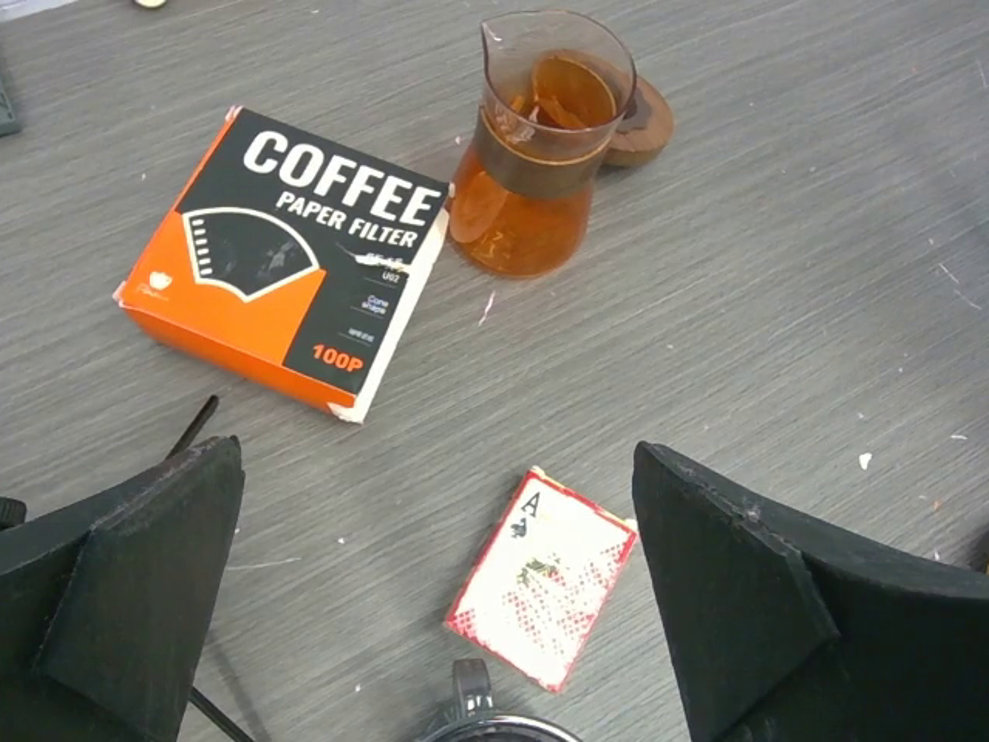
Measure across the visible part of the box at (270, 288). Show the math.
Actual size ≈ 13.8 cm
Endpoints: (235, 371), (332, 142)
Apparent size = √((332 − 235)² + (371 − 142)²) = 249 px
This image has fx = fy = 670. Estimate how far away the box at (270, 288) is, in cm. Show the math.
Depth = focal length × actual size / apparent size = 670 × 13.8 / 249 = 37.1 cm
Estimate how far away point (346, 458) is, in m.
0.37
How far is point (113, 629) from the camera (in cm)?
9.3
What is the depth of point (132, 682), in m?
0.10
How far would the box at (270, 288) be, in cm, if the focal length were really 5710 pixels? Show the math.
Depth = focal length × actual size / apparent size = 5710 × 13.8 / 249 = 316.5 cm
